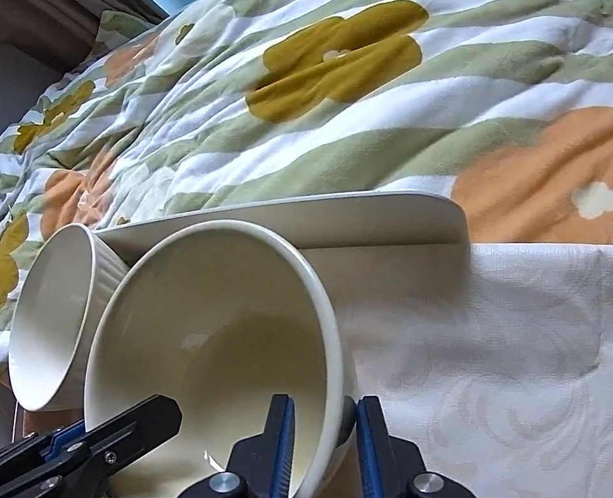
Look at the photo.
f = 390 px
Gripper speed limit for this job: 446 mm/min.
Input: Which one's nearer, the spot at (373, 366) or the spot at (34, 300)?
Output: spot at (373, 366)
Input: Work out how far the spot at (594, 262) is from the spot at (91, 133). Answer in millimetres.
Output: 910
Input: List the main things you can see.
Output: Two cream containers, a pale tray-like piece, patterned bedding, white patterned cloth, black gripper fingers
Input: dist the spot at (34, 300) to the flowered quilt seen at (448, 88)? Answer in millimetres.
Output: 426
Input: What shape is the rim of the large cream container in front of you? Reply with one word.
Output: Round
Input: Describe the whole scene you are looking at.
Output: Two cream, open-topped containers sit side by side close to your black gripper fingers, with a pale, raised-edged piece behind them. A white cloth with a faint swirling pattern lies to the right. Beyond that, bedding with green and white stripes and large orange and mustard flowers fills the background.
Input: which of the spot at (460, 5) and the flowered quilt seen at (448, 88) does the camera see from farther away
Output: spot at (460, 5)
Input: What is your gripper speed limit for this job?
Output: My gripper speed limit is 446 mm/min.
